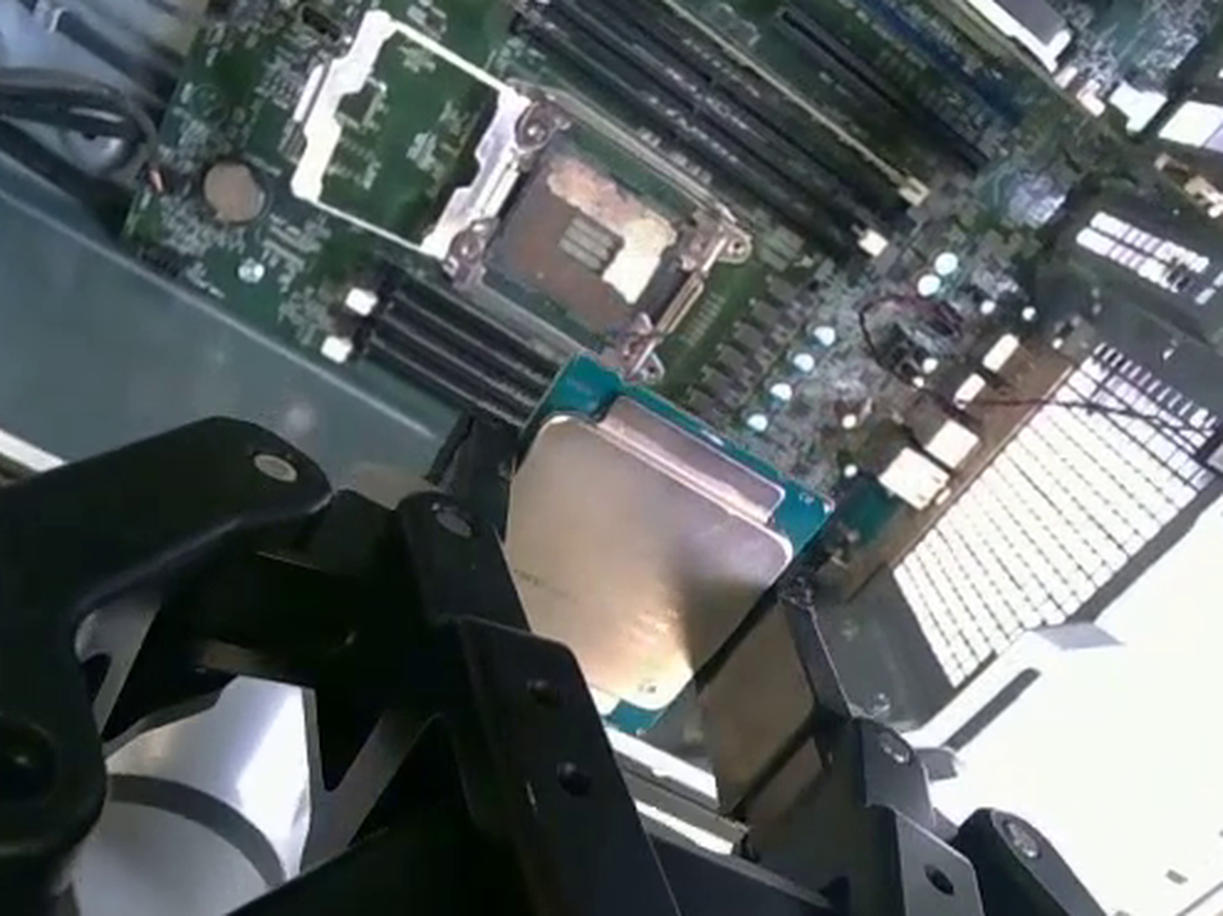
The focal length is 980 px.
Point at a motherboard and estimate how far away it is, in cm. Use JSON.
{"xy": [776, 196], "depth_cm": 34.5}
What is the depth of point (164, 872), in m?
0.37
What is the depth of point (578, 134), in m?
0.33
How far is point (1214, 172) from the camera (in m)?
0.30
